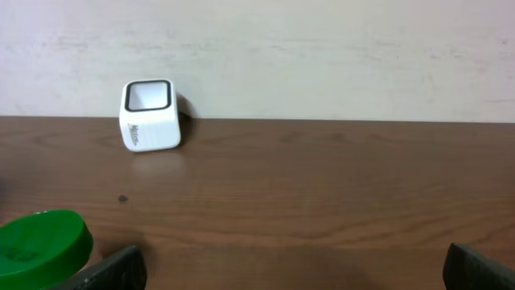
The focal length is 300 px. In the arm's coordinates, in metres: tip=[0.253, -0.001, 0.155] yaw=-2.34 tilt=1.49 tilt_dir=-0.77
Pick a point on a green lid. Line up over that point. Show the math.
Green lid: pixel (46, 239)
Where the gripper would land: below the picture
Gap right in the picture ≈ -0.175 m
Gap up in the picture ≈ 0.089 m
Picture right, in the arm's axes = (cos(yaw), sin(yaw)) = (cos(-2.34), sin(-2.34)) = (-0.696, -0.718)
Picture up, in the arm's axes = (-sin(yaw), cos(yaw)) = (0.718, -0.696)
Move = gap right · picture right + gap up · picture up = -0.175 · (-0.696, -0.718) + 0.089 · (0.718, -0.696) = (0.186, 0.064) m
Goal = tip + move = (0.253, -0.001) + (0.186, 0.064) = (0.439, 0.063) m
Length of the move = √(0.186² + 0.064²) = 0.197 m
Lined up to begin with (within 0.02 m)? 0.197 ≥ 0.02, so no
